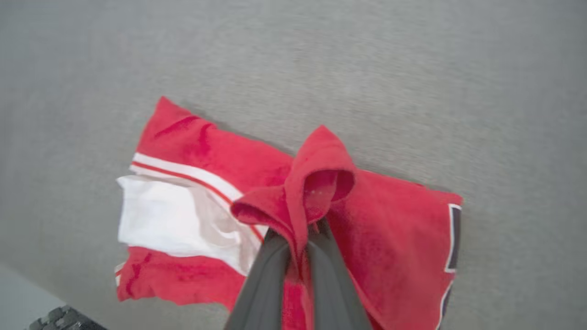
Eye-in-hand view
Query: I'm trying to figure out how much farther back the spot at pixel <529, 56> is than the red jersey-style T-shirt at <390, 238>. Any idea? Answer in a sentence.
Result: Depth difference is 5.3 centimetres.
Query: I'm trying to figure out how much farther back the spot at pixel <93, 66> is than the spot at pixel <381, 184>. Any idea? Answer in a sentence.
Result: Depth difference is 9.6 centimetres.
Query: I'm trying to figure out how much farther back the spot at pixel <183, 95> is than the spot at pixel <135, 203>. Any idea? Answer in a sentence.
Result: Depth difference is 4.2 centimetres.
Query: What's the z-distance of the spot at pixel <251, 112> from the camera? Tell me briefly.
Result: Close to 22.5 centimetres.
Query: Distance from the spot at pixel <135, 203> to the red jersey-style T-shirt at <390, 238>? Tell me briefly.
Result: About 21.6 centimetres, straight-line.
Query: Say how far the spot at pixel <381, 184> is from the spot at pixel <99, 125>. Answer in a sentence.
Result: My estimate is 30.5 centimetres.
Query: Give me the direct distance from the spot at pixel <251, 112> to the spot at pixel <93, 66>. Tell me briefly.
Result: Approximately 23.3 centimetres.
